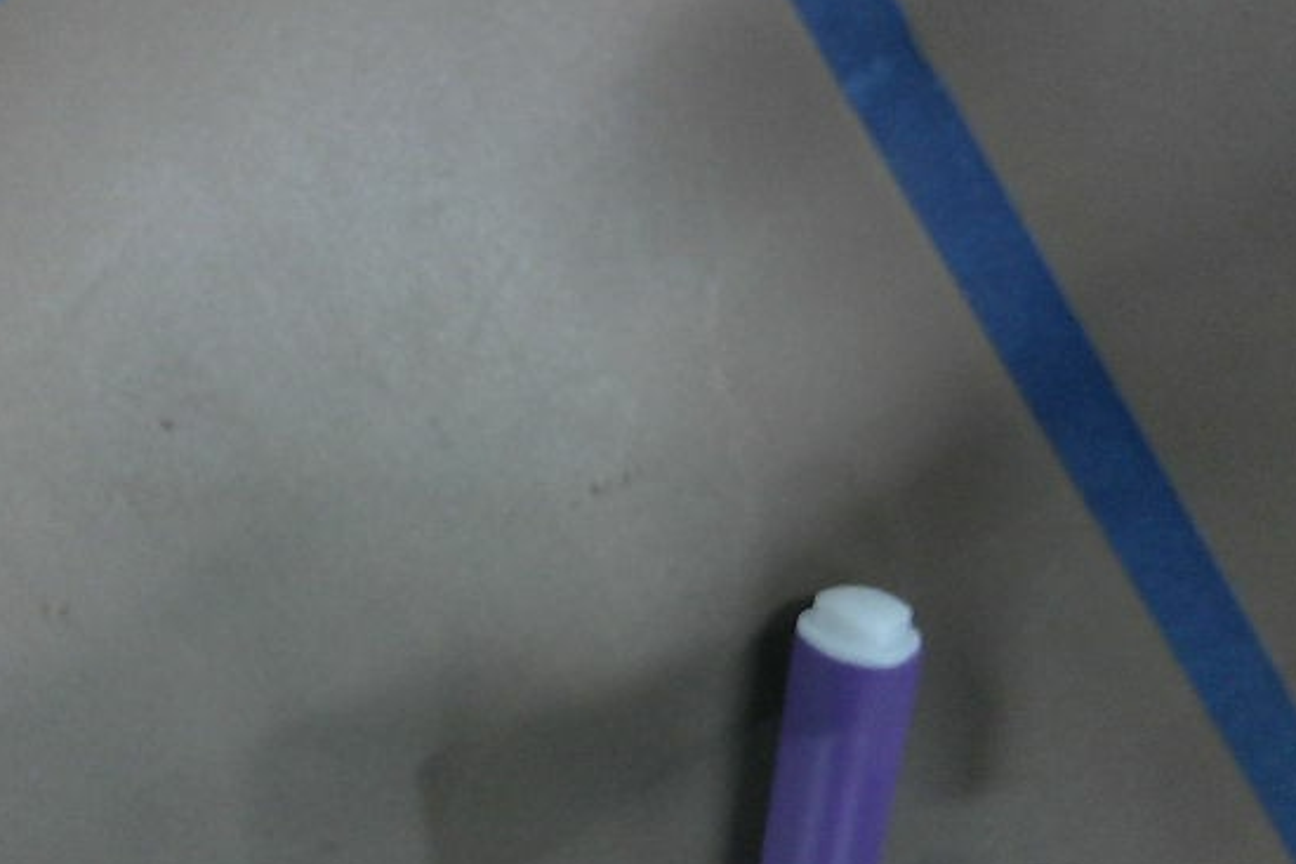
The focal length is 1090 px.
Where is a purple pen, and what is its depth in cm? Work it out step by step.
Location: (854, 679)
Endpoints: (768, 821), (885, 839)
Apparent size = √((885 - 768)² + (839 - 821)²) = 118 px
True size ≈ 1.6 cm
Distance = focal length × true size / apparent size = 1090 × 1.6 / 118 = 14.8 cm
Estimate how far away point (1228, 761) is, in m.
0.150
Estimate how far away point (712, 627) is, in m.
0.149
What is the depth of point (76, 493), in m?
0.150
